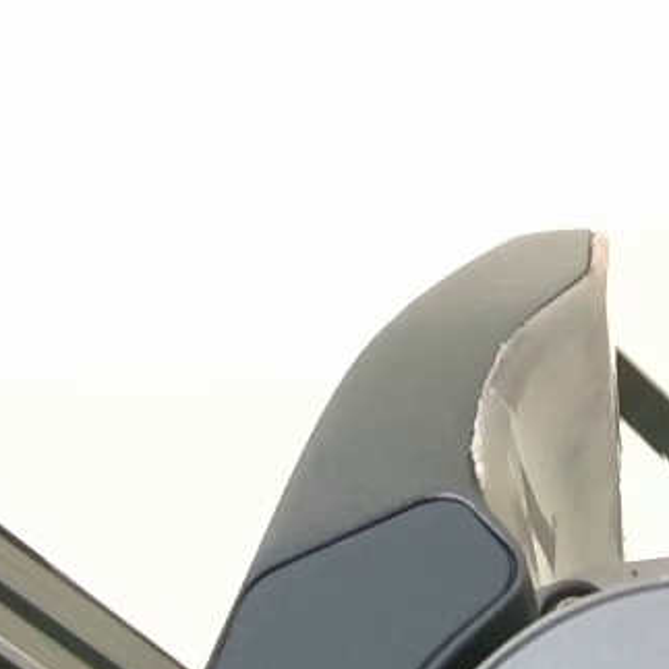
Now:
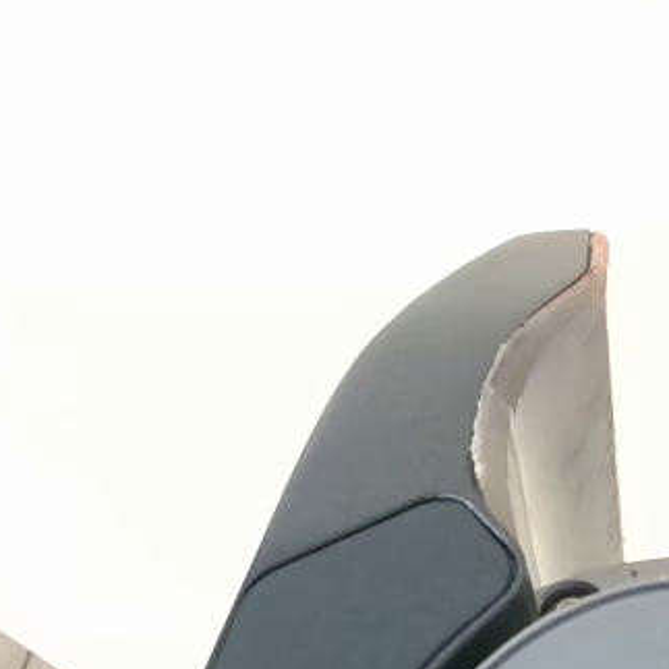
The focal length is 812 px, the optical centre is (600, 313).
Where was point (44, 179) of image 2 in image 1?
out of view
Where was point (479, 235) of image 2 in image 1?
out of view
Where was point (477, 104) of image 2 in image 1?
out of view
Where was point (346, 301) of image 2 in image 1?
out of view
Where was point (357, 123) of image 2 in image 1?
out of view
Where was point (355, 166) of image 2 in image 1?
out of view
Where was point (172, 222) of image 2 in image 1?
out of view
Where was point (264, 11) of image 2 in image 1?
out of view
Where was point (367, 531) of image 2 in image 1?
on the gripper
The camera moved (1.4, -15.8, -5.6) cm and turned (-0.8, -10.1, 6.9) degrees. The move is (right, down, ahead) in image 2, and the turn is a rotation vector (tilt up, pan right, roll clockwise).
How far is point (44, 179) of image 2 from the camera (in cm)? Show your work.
Same point in image 1: out of view, so can't triangulate
Depth ≈ 26.7 cm
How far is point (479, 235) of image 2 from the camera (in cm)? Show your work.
Same point in image 1: out of view, so can't triangulate
Depth ≈ 22.8 cm
